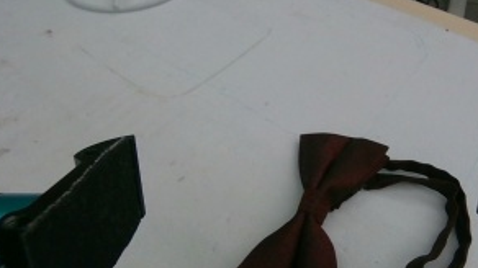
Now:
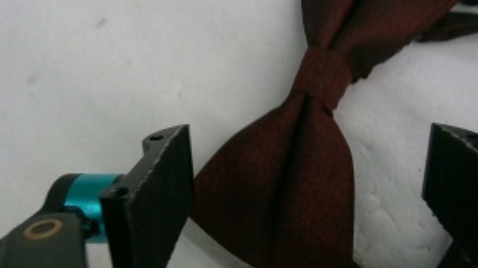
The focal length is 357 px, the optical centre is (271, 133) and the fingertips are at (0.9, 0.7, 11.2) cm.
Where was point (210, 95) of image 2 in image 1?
[246, 220]
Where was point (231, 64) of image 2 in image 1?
[259, 202]
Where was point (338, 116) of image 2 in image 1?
[324, 229]
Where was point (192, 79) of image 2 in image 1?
[236, 211]
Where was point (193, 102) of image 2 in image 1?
[236, 224]
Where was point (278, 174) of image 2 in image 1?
[292, 257]
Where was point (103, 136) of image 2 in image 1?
[178, 244]
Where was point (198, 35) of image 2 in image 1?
[240, 186]
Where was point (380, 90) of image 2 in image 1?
[347, 216]
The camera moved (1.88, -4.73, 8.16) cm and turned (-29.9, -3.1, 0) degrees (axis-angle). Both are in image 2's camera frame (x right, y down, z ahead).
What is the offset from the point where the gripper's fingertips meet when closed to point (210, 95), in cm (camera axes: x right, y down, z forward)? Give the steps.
Same point in image 1: (246, 220)
Lens distortion: small
Without the rotation = (246, 220) rotated by (29.9, 3.1, 0) degrees = (266, 29)
Shift in y = 29 - 95 = -66 px
Pixels from centre = 29 - 133 = -104 px
Depth = (focal length · move down - pixels from centre · move ahead) / shift = (357 · (-4.73) - (-104) · 8.16) / (-66) = (-1688.61 - (-848.64)) / (-66) = -839.97 / (-66) = 12.7 cm
Right of the camera = (x - centre x) · depth / focal length = (210 - 271) · 12.7 / 357 = -2.2 cm
Down from the camera = (y - centre y) · depth / focal length = (95 - 133) · 12.7 / 357 = -1.4 cm
Offset = (right, down, depth) - fingertips = (-2.2, -1.4, 12.7) - (0.9, 0.7, 11.2) = (-3.1, -2.1, 1.5) cm
Between the fingers? no
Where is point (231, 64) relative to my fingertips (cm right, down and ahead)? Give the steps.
Same point in image 1: (259, 202)
Lens distortion: small
Without the rotation = (259, 202) rotated by (29.9, 3.1, 0) degrees = (279, 10)
Shift in y = 10 - 64 = -54 px
Pixels from centre = 10 - 133 = -123 px
Depth = (focal length · move down - pixels from centre · move ahead) / shift = (357 · (-4.73) - (-123) · 8.16) / (-54) = (-1688.61 - (-1003.68)) / (-54) = -684.93 / (-54) = 12.7 cm
Right of the camera = (x - centre x) · depth / focal length = (231 - 271) · 12.7 / 357 = -1.4 cm
Down from the camera = (y - centre y) · depth / focal length = (64 - 133) · 12.7 / 357 = -2.5 cm
Offset = (right, down, depth) - fingertips = (-1.4, -2.5, 12.7) - (0.9, 0.7, 11.2) = (-2.3, -3.2, 1.5) cm
Between the fingers? no
